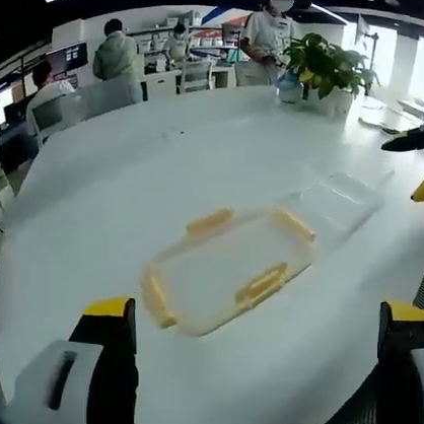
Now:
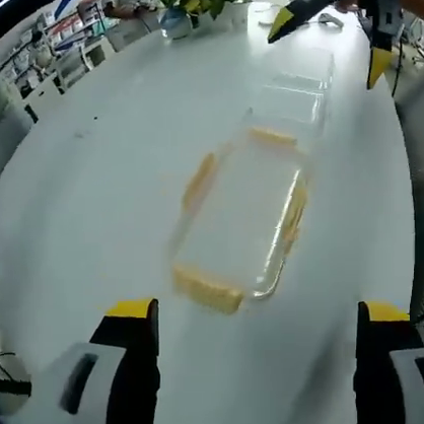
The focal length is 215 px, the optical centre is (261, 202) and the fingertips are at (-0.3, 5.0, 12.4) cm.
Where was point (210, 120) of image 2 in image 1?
[258, 185]
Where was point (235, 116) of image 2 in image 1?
[280, 193]
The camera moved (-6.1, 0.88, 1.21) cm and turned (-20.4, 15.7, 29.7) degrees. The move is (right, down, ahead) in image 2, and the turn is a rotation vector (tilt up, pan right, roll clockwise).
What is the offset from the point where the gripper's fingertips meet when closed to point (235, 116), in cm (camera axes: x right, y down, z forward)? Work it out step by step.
In image 1: (280, 193)
Lens distortion: small
With the camera's turn undone = (280, 193) rotated by (20.4, -15.7, -29.7) degrees = (193, 121)
Parallax in x = 193 - 235 = -42 px
Pixels from centre = 193 - 261 = -68 px
Depth = (focal length * move right - pixels from centre * move ahead) / parallax = (215 * (-6.1) - (-68) * 1.21) / (-42) = (-1311.5 - (-82.28)) / (-42) = -1229.22 / (-42) = 29.3 cm
Right of the camera: about -3.7 cm
Down from the camera: about -12.6 cm
Offset = (right, down, depth) - fingertips = (-3.7, -12.6, 29.3) - (-0.3, 5.0, 12.4) = (-3.4, -17.6, 16.9) cm
Would the fingertips close on that exact spot? no
